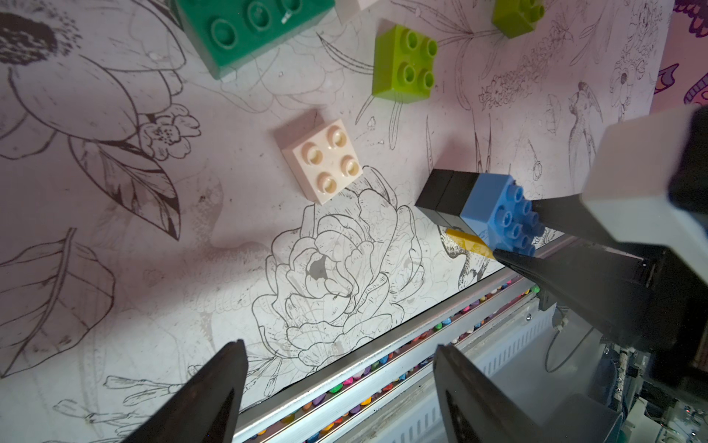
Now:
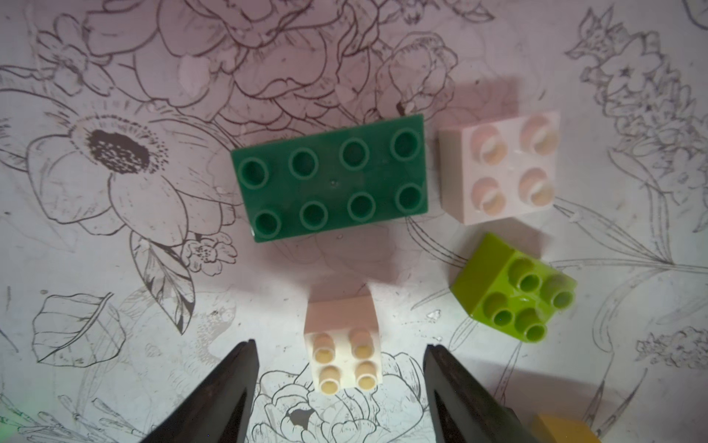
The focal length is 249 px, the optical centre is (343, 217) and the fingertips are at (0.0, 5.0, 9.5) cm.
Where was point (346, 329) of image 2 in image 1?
[323, 130]
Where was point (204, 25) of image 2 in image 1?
out of view
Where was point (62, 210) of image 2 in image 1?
out of view
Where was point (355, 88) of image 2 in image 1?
out of view
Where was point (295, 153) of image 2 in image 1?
out of view
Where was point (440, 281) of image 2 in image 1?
[364, 91]
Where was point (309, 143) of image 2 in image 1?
out of view
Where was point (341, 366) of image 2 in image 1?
[330, 170]
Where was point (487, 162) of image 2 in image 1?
out of view
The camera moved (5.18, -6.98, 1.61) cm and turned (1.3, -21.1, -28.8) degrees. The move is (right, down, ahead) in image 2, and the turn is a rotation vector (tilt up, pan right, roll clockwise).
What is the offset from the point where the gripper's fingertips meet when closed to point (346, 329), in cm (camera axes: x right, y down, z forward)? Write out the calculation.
In image 1: (323, 130)
Lens distortion: small
Without the rotation = (323, 130) rotated by (-1.3, 21.1, 28.8) degrees = (460, 155)
Disparity in y = 155 − 329 = -174 px
Pixels from centre = 155 − 217 = -62 px
Depth = (focal length × move down − pixels from centre × move ahead) / disparity = (249 × (-6.98) − (-62) × 1.61) / (-174) = (-1738.02 − (-99.82)) / (-174) = -1638.2 / (-174) = 9.4 cm
Right of the camera ≈ 0.1 cm
Down from the camera ≈ 4.0 cm
Offset = (right, down, depth) − fingertips = (0.1, 4.0, 9.4) − (0.0, 5.0, 9.5) = (0.1, -1.0, -0.1) cm
Between the fingers? maybe
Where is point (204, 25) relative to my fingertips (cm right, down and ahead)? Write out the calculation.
In image 1: out of view, so can't triangulate
Estimated depth ≈ 8.6 cm
Right of the camera ≈ -4.8 cm
Down from the camera ≈ -6.2 cm
Offset = (right, down, depth) − fingertips = (-4.8, -6.2, 8.6) − (0.0, 5.0, 9.5) = (-4.8, -11.2, -0.9) cm
Between the fingers? no
